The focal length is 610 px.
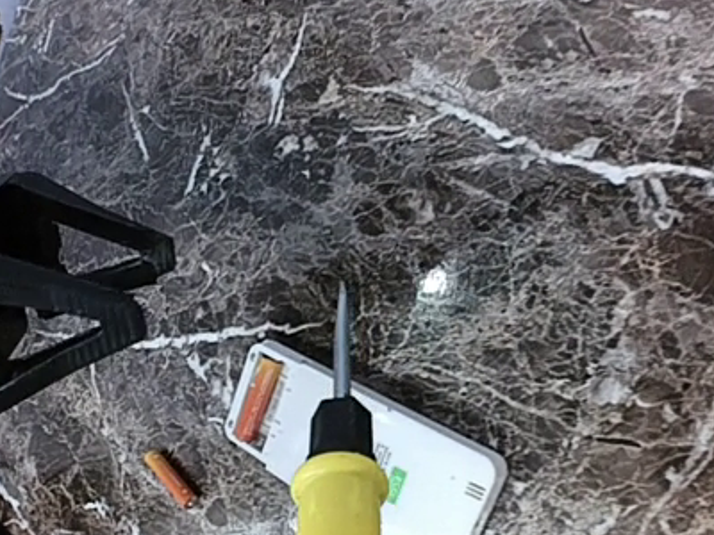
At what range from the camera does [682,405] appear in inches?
7.69

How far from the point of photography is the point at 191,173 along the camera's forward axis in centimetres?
36.0

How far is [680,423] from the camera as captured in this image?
19.5cm

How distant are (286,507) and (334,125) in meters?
0.192

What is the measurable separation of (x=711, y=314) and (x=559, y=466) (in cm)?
8.1

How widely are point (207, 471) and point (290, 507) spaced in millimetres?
59

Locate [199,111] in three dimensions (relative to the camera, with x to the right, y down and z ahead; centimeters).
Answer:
(-9.8, -9.9, 36.7)

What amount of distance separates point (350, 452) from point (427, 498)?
0.130m

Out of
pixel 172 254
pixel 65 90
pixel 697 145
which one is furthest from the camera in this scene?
pixel 65 90

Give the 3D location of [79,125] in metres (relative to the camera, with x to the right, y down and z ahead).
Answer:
(-0.223, -0.118, 0.453)

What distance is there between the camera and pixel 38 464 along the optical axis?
0.414 metres

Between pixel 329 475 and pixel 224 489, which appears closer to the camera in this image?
pixel 329 475

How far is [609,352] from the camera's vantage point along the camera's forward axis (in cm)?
21.4

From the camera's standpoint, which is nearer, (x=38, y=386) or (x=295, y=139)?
(x=38, y=386)

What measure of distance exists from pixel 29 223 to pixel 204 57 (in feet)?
0.629

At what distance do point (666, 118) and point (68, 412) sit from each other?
409mm

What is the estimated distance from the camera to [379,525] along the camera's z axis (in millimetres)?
101

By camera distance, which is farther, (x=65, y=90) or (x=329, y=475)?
(x=65, y=90)

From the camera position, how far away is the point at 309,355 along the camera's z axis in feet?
0.947

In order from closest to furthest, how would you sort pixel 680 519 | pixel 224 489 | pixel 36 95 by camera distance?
pixel 680 519, pixel 224 489, pixel 36 95

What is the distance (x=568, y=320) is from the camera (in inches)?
8.87

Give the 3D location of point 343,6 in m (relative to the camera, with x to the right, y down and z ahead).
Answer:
(-0.006, -0.144, 0.317)

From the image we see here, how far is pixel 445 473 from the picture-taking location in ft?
0.731
